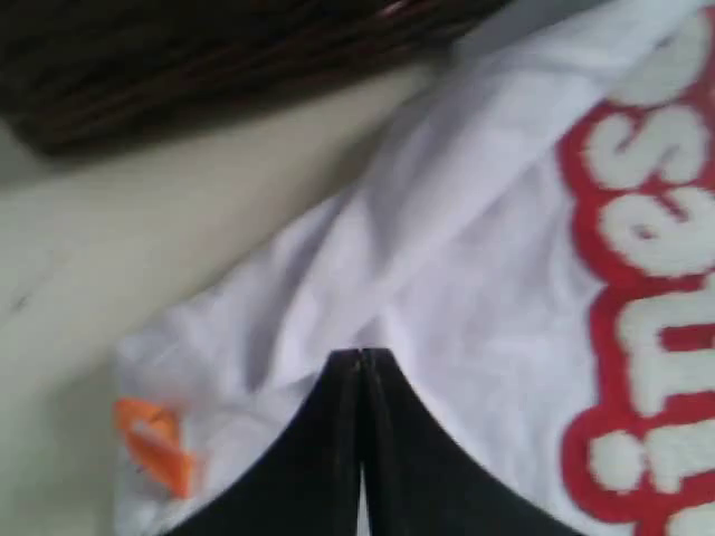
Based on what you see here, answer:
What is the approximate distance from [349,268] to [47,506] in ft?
0.459

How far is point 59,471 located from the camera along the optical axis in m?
0.206

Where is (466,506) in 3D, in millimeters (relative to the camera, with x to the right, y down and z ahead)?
(13, 30, 63)

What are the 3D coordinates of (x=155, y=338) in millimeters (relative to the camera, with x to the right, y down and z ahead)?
(-77, 37, 215)

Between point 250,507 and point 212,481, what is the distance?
15.1cm

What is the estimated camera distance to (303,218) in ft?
0.763

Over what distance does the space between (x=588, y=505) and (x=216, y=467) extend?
134 millimetres

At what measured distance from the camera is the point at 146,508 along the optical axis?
199 millimetres

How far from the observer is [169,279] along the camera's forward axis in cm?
23.1

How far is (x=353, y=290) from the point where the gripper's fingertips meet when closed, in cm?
8.5

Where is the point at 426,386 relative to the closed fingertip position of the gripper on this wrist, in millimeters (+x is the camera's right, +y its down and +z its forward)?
(25, 21, 83)

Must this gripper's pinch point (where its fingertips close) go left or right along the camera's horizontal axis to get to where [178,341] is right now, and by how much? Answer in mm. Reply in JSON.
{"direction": "left", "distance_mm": 70}

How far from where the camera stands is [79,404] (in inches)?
8.41

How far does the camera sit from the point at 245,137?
252mm

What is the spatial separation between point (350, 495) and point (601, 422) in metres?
0.172

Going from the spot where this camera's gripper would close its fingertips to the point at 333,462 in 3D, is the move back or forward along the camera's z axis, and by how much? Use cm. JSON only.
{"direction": "back", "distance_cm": 4.5}

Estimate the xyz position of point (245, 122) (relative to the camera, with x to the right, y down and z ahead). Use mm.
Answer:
(-51, -56, 255)

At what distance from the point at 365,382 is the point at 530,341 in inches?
5.16

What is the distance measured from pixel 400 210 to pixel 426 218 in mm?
11

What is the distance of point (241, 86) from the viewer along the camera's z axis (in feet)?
0.801

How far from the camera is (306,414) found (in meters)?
0.088

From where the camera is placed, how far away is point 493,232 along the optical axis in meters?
0.226
